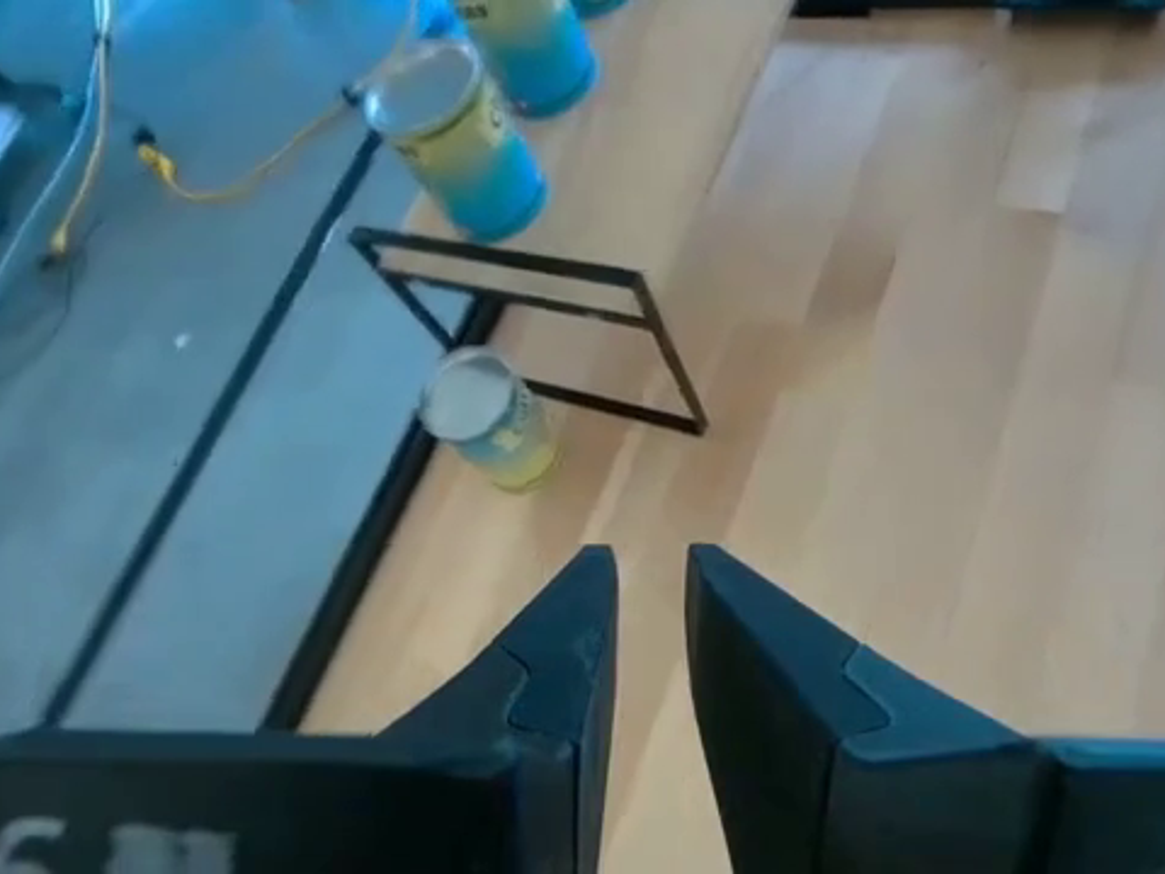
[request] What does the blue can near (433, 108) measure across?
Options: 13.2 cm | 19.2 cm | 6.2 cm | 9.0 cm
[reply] 6.2 cm
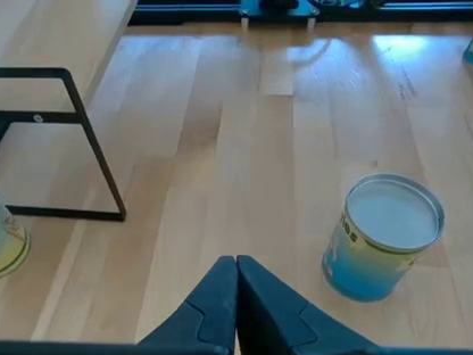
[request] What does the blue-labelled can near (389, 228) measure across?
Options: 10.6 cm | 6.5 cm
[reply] 6.5 cm
